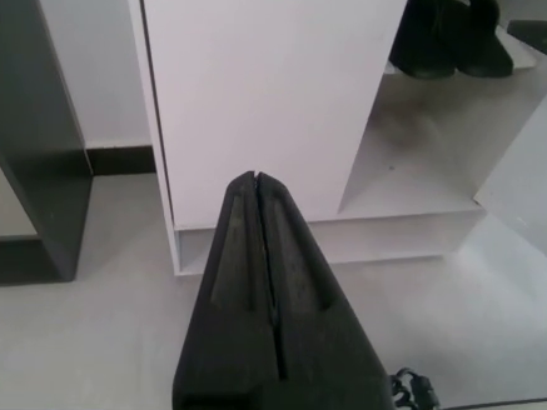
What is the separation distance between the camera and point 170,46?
13.84 inches

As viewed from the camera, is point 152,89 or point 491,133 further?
point 491,133

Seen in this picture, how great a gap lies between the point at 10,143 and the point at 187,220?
0.226 metres

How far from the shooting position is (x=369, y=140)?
2.232 feet

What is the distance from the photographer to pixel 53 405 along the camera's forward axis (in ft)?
1.595

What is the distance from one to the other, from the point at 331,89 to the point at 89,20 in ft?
1.220

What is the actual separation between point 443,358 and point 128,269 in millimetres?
482

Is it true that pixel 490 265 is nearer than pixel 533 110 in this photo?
No

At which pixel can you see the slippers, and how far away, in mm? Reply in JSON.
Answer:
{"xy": [451, 36], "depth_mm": 505}

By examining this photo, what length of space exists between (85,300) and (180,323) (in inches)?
5.86

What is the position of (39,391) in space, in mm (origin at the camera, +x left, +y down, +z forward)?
(304, 245, 493)

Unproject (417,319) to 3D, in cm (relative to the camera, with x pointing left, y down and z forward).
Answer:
(-21.2, 17.2, 63.8)

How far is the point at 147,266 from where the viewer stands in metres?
0.628

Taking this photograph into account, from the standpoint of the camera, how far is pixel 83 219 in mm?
662

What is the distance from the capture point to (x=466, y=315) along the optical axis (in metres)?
0.654

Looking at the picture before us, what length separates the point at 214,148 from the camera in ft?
1.466

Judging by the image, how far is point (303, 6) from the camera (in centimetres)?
35.4

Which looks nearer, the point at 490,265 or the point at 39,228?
the point at 39,228
